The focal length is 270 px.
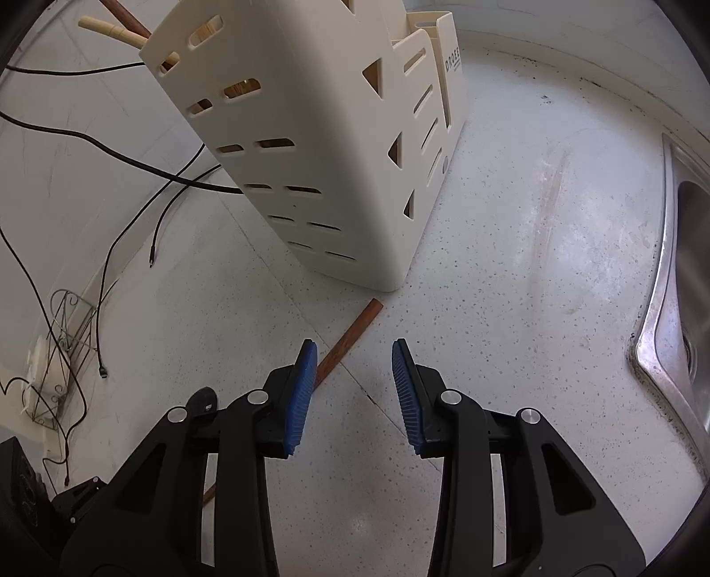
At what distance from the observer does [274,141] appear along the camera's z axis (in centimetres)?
8.5

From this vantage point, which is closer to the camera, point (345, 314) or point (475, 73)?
point (345, 314)

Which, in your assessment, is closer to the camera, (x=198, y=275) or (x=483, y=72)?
(x=198, y=275)

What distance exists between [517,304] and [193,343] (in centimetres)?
23.8

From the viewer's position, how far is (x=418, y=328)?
149mm

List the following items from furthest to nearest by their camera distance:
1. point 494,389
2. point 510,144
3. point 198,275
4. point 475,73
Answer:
1. point 475,73
2. point 198,275
3. point 510,144
4. point 494,389

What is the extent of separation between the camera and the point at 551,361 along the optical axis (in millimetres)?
114

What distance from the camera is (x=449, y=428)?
68 millimetres

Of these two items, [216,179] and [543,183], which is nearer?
[543,183]

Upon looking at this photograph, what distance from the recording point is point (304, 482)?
0.402ft

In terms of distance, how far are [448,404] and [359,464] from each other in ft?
0.262

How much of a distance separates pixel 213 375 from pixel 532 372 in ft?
0.685

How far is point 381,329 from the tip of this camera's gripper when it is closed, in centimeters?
3.2

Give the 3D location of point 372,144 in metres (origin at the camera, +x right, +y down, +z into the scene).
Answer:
(0.007, -0.048, 0.088)

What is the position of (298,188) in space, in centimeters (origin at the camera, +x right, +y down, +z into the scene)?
(-2.2, -3.8, 10.6)

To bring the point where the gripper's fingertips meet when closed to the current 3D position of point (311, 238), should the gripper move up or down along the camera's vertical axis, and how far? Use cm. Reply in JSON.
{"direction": "up", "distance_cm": 5.8}

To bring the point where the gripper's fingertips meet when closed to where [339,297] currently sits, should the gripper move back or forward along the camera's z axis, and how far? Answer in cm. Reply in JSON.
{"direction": "forward", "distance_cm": 4.5}

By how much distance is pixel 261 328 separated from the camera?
0.182 meters

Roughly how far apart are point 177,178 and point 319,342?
0.472 feet

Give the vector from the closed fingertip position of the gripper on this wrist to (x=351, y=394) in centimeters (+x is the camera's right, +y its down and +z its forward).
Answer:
(-0.2, 2.7, 1.3)

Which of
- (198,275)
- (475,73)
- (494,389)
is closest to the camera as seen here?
(494,389)

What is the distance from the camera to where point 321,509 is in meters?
0.111

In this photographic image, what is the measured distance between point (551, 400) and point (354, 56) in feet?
0.566

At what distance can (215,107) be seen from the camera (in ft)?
0.243

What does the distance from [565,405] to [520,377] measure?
3.3 centimetres

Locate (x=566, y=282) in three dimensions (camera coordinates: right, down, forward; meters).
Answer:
(0.131, 0.001, 0.130)

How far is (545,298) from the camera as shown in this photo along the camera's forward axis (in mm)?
131
